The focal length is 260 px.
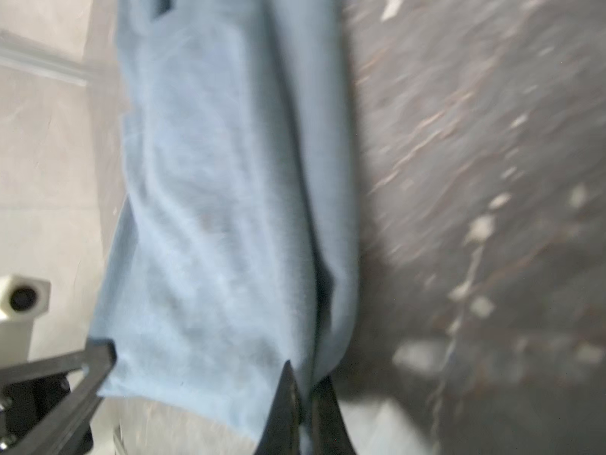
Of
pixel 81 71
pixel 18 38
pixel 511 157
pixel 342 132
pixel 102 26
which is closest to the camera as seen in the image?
pixel 511 157

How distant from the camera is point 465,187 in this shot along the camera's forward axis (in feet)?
0.230

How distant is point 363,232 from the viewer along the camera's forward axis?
9.4cm

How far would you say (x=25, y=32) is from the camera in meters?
0.476

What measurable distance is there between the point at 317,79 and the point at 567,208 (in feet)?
0.271

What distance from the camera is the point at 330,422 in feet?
0.213

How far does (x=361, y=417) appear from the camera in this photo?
0.100 meters

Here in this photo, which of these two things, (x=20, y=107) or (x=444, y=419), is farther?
(x=20, y=107)

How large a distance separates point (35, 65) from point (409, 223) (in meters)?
0.779

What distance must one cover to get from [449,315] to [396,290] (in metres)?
0.017

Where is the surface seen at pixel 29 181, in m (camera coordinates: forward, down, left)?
(0.505, -0.084, 0.528)

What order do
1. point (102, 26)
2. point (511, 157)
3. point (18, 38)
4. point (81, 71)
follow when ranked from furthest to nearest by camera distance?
point (81, 71) → point (18, 38) → point (102, 26) → point (511, 157)

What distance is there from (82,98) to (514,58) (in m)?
0.785

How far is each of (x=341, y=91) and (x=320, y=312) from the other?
0.080 metres

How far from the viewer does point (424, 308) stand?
3.16 inches

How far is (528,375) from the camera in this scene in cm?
6.3

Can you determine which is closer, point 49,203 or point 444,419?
point 444,419

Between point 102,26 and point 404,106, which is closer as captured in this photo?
point 404,106

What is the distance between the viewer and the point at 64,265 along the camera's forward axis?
51.9 centimetres

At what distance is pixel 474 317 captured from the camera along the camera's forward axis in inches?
2.78

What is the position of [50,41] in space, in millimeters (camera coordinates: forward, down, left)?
(494, -331, 477)

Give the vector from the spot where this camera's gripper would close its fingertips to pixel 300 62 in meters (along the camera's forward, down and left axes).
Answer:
(0.002, -0.109, 0.002)

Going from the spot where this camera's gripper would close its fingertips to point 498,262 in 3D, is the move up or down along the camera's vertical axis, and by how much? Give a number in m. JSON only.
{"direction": "up", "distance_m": 0.042}

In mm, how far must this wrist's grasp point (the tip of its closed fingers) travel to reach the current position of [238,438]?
102

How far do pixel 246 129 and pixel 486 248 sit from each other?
3.56 inches

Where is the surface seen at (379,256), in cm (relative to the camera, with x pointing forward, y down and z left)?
(9.0, 1.0, -2.7)

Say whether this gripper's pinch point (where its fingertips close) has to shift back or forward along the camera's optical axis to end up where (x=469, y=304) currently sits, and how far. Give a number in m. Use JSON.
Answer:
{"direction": "back", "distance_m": 0.023}
